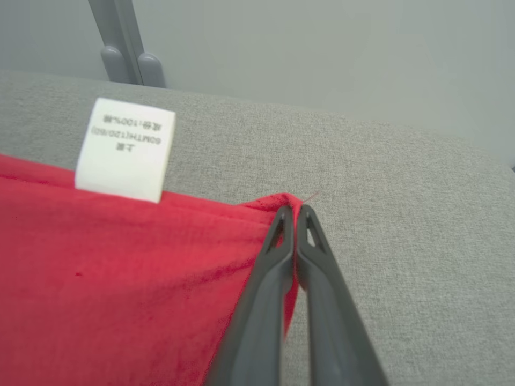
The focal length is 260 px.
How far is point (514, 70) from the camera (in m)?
0.486
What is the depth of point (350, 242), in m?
0.173
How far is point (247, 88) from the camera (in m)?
0.535
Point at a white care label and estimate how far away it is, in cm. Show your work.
Pixel: (125, 150)
Opposite edges: (116, 195), (133, 103)
Size in the image = sqrt((133 - 116)^2 + (195 - 103)^2) = 94 px
True size ≈ 3.6 cm
Distance from the camera = focal length * true size / size in the image = 260 * 3.6 / 94 = 10.0 cm
